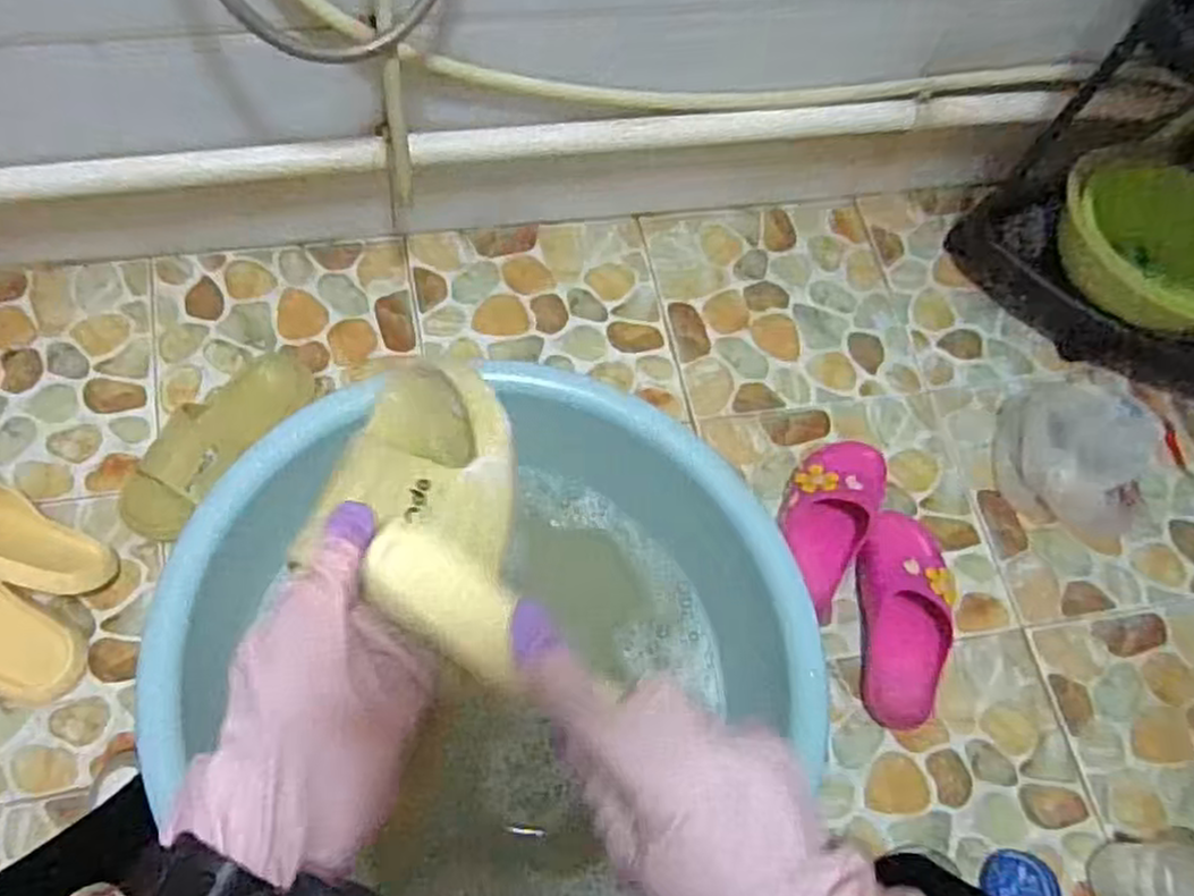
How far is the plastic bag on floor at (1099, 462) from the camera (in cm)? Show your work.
Edges: (997, 413), (1151, 515)
Physical size ~ 21.6 cm
Size in pixels = sqrt((1151 - 997)**2 + (515 - 413)**2) = 185 px
Focal length ~ 830 px
Depth = focal length * physical size / size in pixels = 830 * 21.6 / 185 = 96.9 cm
